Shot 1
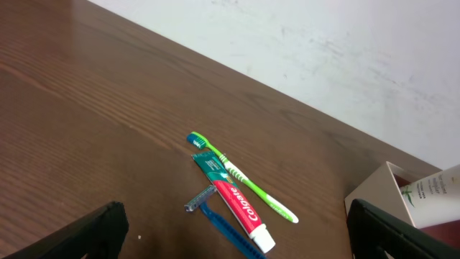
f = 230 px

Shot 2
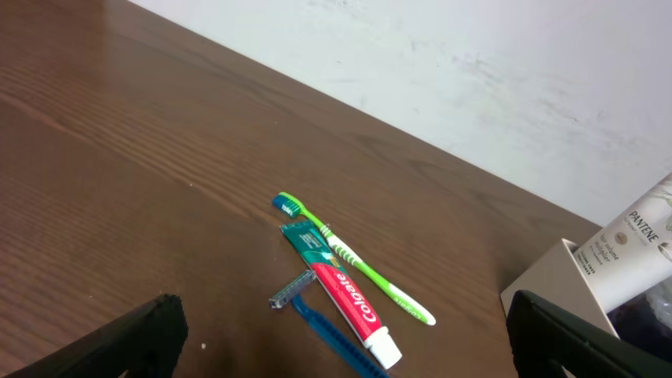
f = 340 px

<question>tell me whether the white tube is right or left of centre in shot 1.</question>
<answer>right</answer>
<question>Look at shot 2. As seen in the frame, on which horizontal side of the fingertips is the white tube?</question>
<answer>right</answer>
